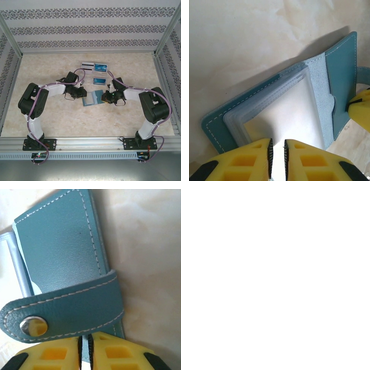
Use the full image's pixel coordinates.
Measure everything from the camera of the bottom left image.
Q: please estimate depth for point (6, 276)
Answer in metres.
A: 0.125
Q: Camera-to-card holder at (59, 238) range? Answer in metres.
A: 0.076
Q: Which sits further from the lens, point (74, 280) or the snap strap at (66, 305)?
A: point (74, 280)
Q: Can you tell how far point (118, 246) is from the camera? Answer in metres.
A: 0.069
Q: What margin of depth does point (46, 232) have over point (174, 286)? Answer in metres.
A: 0.021
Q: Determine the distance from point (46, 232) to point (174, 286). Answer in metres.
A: 0.067
